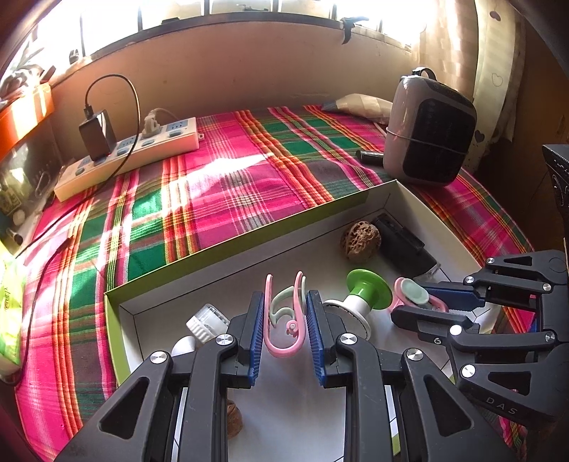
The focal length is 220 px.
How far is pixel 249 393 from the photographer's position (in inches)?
3.98

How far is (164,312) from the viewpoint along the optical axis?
0.412 ft

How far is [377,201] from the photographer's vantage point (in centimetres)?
18.1

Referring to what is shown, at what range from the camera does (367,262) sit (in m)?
0.158

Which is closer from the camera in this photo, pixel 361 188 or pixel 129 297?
pixel 129 297

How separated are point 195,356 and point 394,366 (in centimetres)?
7.2

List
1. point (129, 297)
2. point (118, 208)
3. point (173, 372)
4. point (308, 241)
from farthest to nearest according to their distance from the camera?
point (118, 208), point (308, 241), point (129, 297), point (173, 372)

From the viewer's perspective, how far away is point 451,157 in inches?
7.34

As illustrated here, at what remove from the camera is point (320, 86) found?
41.2 cm

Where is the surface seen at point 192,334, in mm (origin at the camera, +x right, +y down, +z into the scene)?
(-57, 58, 120)

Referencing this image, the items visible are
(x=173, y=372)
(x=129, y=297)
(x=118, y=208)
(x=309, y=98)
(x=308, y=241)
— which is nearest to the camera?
(x=173, y=372)

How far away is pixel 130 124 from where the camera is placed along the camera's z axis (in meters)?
0.325

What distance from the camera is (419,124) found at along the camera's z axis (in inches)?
6.52

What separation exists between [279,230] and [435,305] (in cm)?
11.8

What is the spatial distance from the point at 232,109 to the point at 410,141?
0.369 m

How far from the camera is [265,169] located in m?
0.228

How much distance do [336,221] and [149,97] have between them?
438 mm

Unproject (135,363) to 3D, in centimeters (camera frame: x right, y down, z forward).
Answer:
(-8.7, 7.1, 9.2)

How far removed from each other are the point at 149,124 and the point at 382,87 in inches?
22.04

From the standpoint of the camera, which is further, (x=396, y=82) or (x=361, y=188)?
(x=396, y=82)

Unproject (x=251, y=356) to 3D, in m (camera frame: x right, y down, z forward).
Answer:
(-0.012, 0.042, 0.072)

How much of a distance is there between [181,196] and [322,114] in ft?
1.018
